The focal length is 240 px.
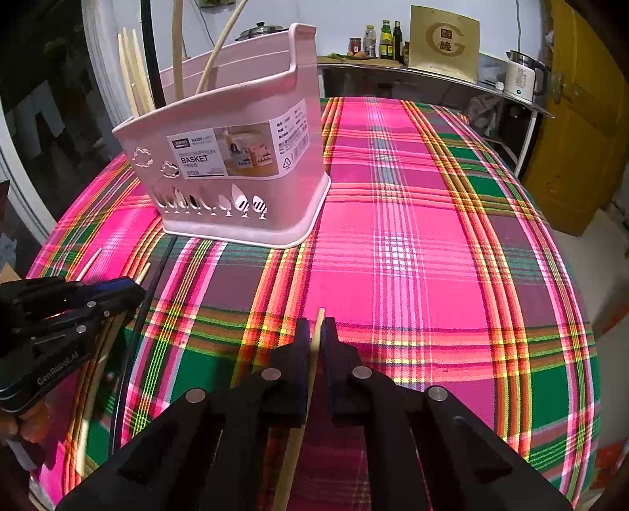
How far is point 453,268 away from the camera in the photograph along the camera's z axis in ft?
0.462

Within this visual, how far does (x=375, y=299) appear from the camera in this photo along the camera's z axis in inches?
5.28

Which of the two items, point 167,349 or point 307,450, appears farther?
point 167,349

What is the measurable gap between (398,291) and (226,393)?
10.6cm

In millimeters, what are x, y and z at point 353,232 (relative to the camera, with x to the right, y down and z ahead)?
(27, -16, 169)

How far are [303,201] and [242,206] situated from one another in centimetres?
4.1

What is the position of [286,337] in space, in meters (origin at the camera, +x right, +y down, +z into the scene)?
(-0.015, 0.044, 0.125)

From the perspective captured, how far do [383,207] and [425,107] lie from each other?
1.172 ft

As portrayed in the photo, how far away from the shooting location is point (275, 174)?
0.418 ft

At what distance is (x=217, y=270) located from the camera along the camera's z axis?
160 mm

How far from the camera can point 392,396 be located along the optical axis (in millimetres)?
64

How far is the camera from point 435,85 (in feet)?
3.172

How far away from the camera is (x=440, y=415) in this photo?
53 mm

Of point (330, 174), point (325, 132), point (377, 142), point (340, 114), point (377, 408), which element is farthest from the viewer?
point (340, 114)

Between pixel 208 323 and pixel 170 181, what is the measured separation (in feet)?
0.340

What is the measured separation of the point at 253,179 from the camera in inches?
5.15

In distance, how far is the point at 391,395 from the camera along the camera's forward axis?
65mm

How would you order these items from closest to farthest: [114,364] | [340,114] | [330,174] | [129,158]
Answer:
[114,364] < [129,158] < [330,174] < [340,114]

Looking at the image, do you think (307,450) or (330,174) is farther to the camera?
(330,174)

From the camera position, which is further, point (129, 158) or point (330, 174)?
point (330, 174)

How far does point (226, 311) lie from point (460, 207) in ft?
0.641

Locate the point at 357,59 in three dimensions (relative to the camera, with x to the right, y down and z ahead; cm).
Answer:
(18.4, -83.3, 77.2)

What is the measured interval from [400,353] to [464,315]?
0.046 m
